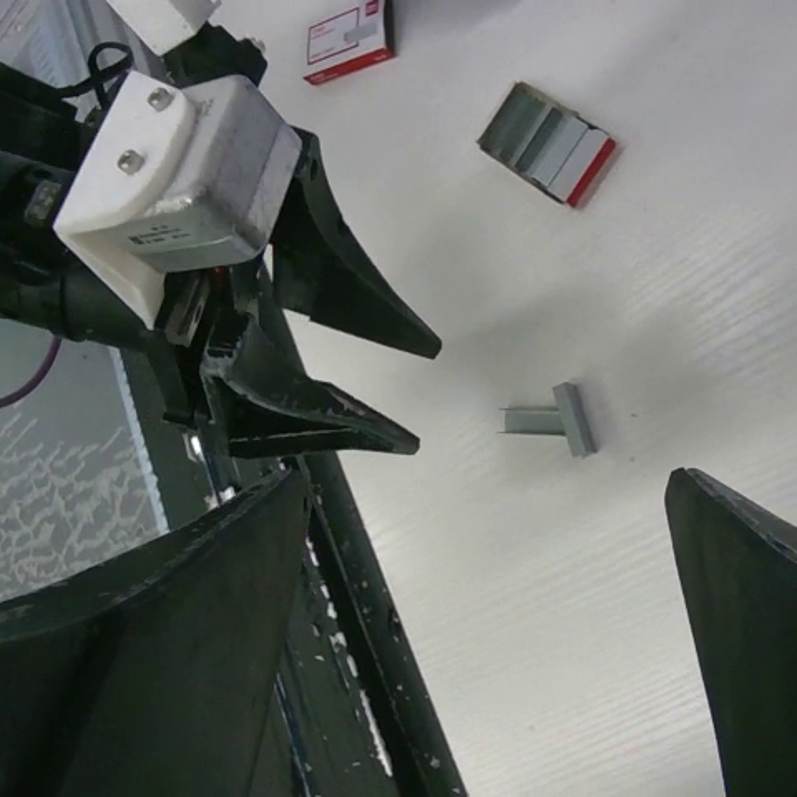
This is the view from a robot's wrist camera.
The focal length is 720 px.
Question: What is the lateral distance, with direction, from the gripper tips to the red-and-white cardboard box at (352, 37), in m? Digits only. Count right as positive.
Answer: -0.086

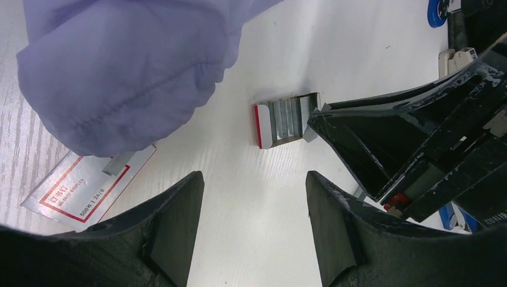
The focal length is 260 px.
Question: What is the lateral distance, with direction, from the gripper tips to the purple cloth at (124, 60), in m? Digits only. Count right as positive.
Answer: -0.054

